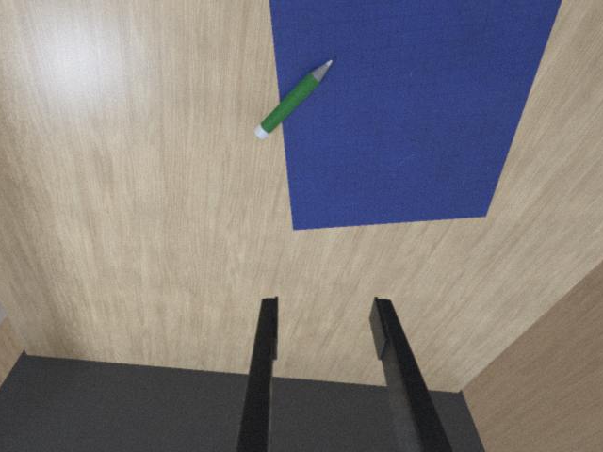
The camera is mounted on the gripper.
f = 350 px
<question>Let me know the depth of pixel [584, 220].</question>
<answer>49.9 centimetres</answer>
<question>What's the range from the camera to the marker at pixel [291, 101]?</question>
<answer>35.9 centimetres</answer>
<question>depth from camera for pixel [272, 252]</question>
<answer>51.8 centimetres</answer>
<question>Say which is nearer to the lens: pixel [497, 233] or pixel [513, 151].</question>
<answer>pixel [513, 151]</answer>
<question>What's the depth to pixel [500, 113]?</question>
<answer>39.2 centimetres</answer>
<question>Give the 3D distance separating the marker at pixel [291, 101] and pixel [513, 151].</question>
<answer>27.3 centimetres</answer>
<question>Determine whether pixel [48, 47] is positioned at a distance of less than 19 centimetres from the camera.</question>
<answer>no</answer>
<question>Check: pixel [562, 72] nearer than 28 centimetres to camera?</question>
<answer>no</answer>
